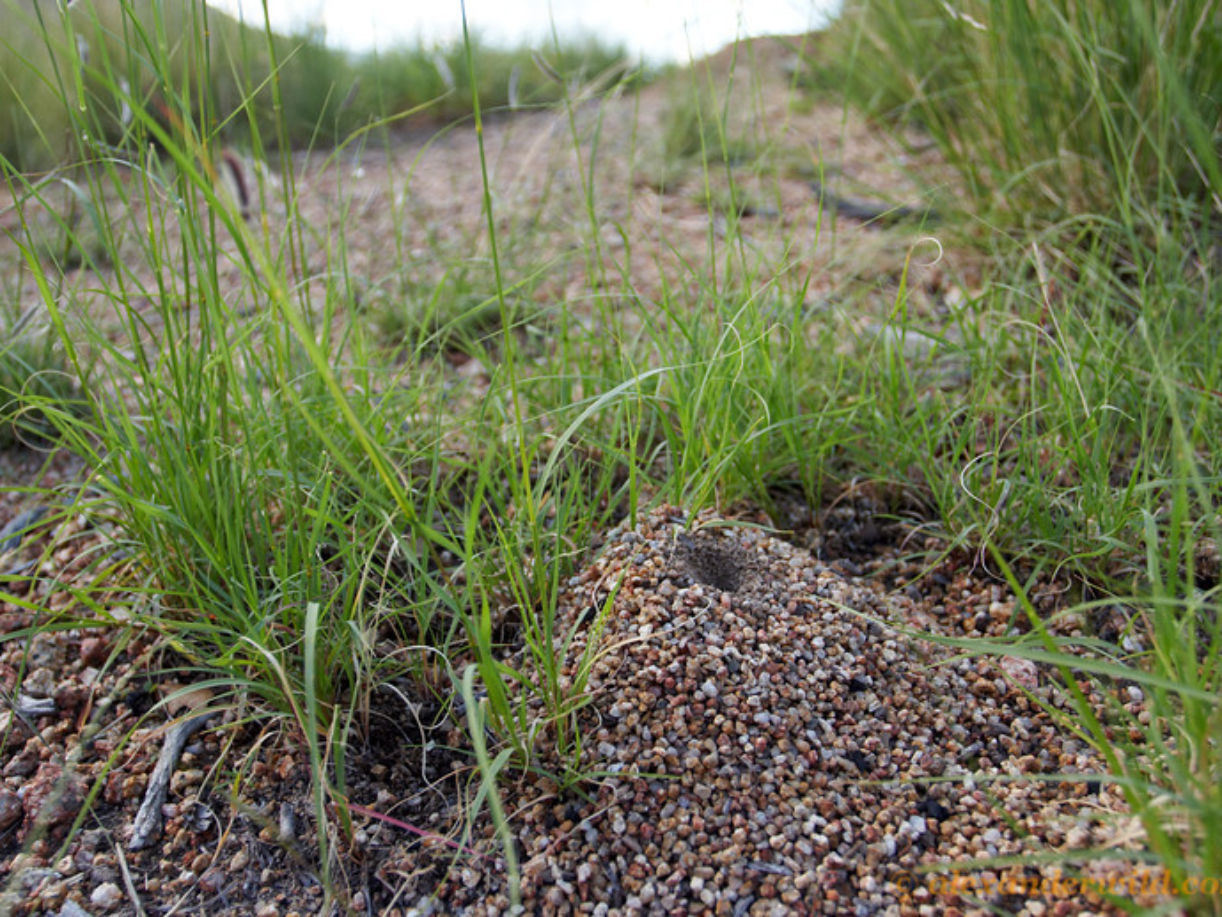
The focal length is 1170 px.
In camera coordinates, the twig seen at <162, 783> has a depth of 367 mm.
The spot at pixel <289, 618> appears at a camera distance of 380 mm.
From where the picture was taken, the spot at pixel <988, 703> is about 373 mm away.
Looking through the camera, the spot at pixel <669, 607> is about 382 mm away.
